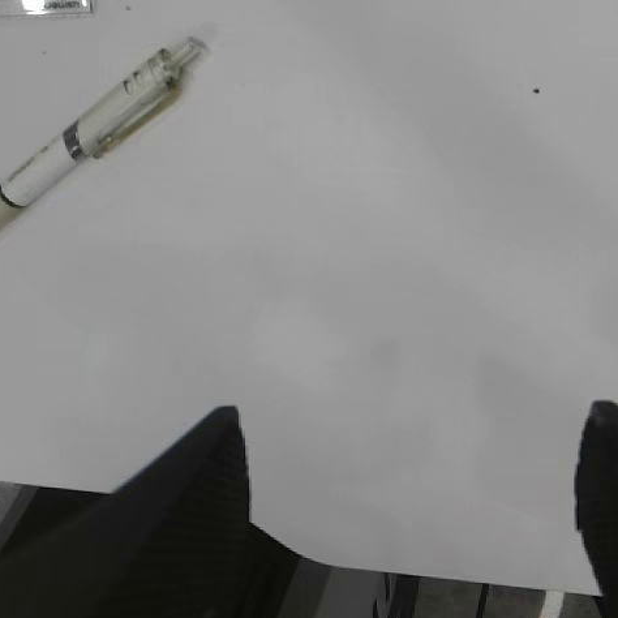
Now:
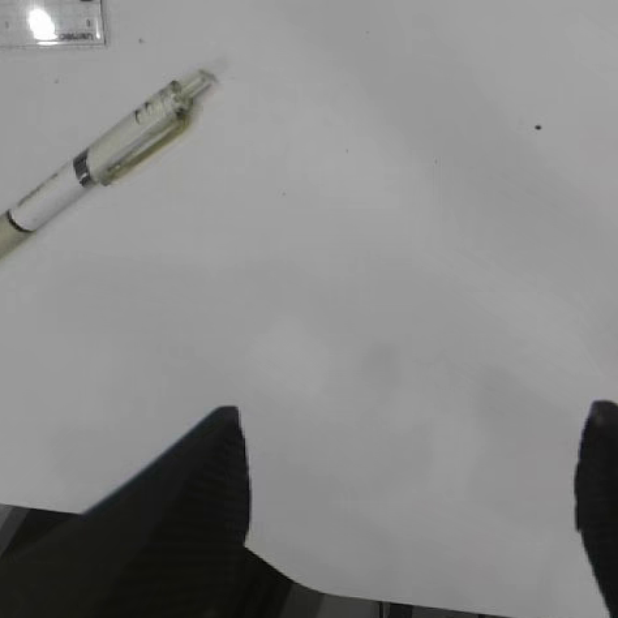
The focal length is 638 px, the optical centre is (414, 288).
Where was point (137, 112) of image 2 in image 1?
[126, 82]
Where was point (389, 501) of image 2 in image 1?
[393, 474]
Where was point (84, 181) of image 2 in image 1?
[74, 155]
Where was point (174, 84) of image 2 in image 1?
[163, 52]
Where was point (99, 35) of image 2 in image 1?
[85, 3]
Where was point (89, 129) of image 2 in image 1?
[78, 101]
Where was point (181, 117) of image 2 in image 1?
[172, 87]
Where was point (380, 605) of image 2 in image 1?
[386, 577]
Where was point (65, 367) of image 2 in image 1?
[64, 345]
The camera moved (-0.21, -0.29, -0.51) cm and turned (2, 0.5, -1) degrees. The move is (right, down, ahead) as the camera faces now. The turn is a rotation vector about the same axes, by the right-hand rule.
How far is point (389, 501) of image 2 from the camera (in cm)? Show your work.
Same point in image 1: (393, 474)
Lens distortion: small
With the camera's turn undone = (393, 474) rotated by (-2, -0.5, 1) degrees = (384, 498)
Shift in x = 384 - 389 = -5 px, too small to triangulate
Depth by eye ~ 27.6 cm
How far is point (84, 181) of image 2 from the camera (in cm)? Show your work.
Same point in image 1: (74, 155)
Lens distortion: small
With the camera's turn undone = (74, 155) rotated by (-2, -0.5, 1) degrees = (71, 172)
Shift in x = 71 - 84 = -13 px
Pixels from centre = 71 - 414 = -343 px
Depth = (focal length * move right - pixels from centre * move ahead) / shift = (638 * (-0.21) - (-343) * (-0.51)) / (-13) = (-133.98 - 174.93) / (-13) = -308.91 / (-13) = 23.8 cm
